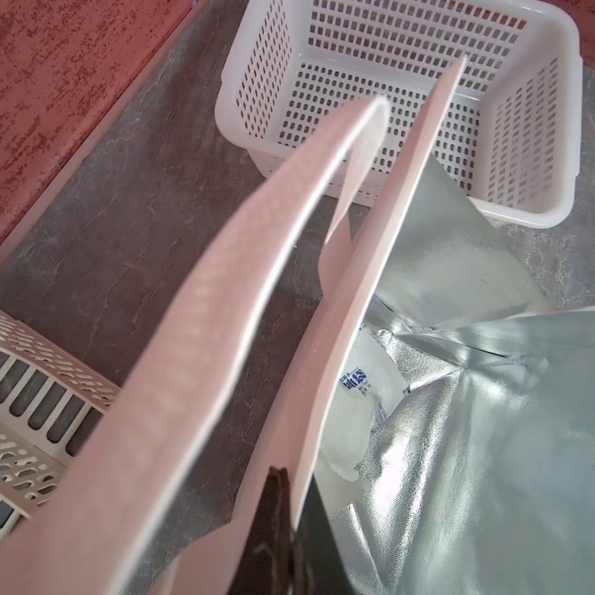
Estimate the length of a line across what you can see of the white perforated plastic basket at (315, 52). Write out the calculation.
Real size ≈ 35.8 cm
Opposite edges: (222, 72), (580, 119)
Size in the image = √((580 − 222)² + (119 − 72)²) = 361 px
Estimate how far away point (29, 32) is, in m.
0.331
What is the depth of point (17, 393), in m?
0.339
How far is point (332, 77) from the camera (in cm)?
45.7
